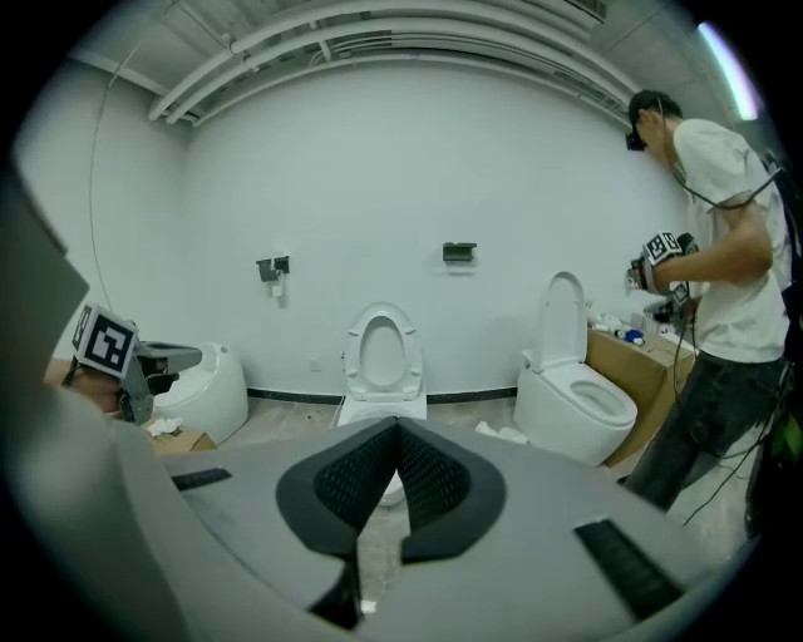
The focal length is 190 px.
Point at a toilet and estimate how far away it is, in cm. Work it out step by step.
Position in the image: (383, 357)
Opposite edges: (346, 365), (422, 359)
Apparent size = √((422 − 346)² + (365 − 359)²) = 76 px
Real size ≈ 34.4 cm
Depth = focal length × real size / apparent size = 190 × 34.4 / 76 = 86.0 cm
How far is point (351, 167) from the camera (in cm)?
89.0
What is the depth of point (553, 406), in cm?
70.8
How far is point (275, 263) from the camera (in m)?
0.95
